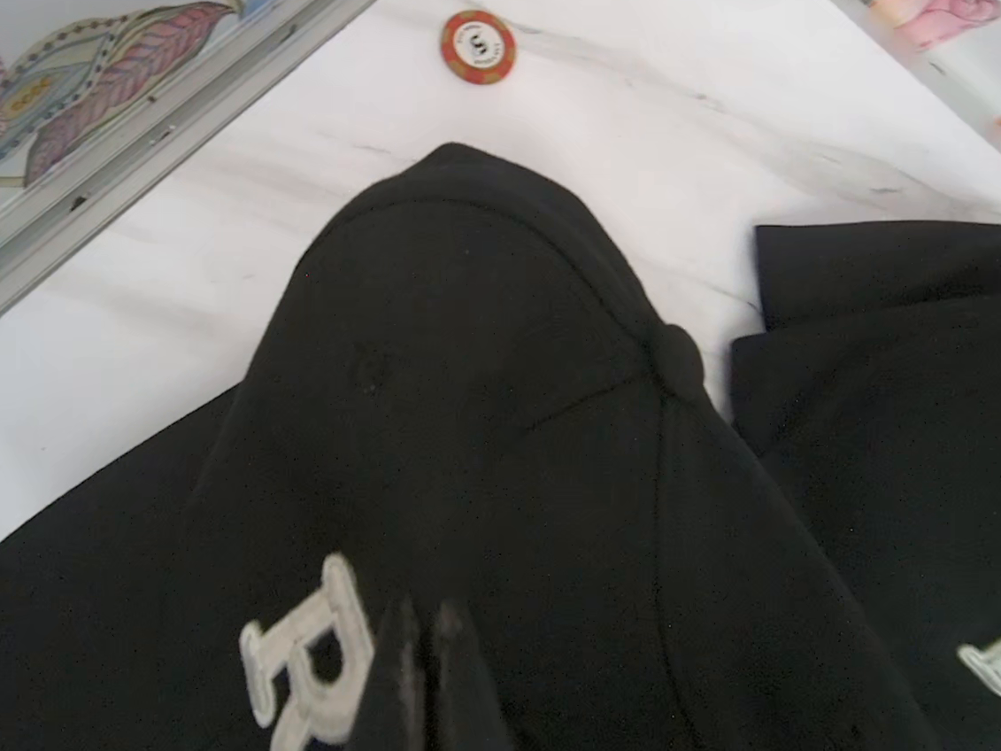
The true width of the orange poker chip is 3.9 cm.
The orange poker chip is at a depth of 30.3 cm.
